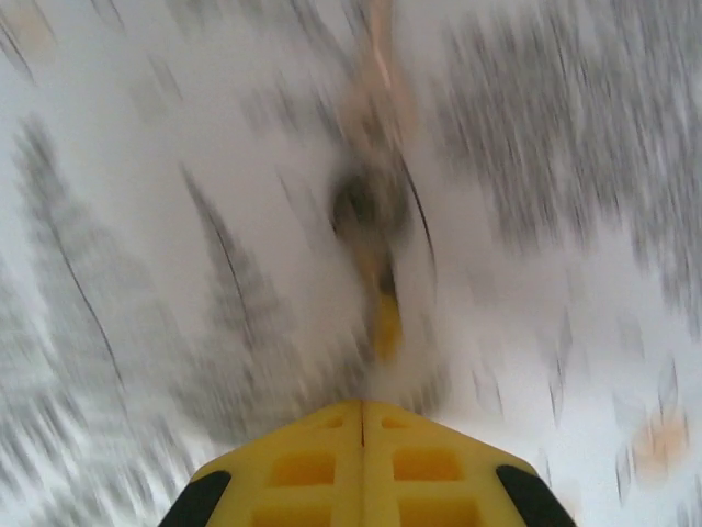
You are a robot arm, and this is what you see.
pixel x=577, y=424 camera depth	0.10 metres.
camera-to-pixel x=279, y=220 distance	0.09 metres.
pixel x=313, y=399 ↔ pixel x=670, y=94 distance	0.10 metres.
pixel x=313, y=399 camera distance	0.09 metres.
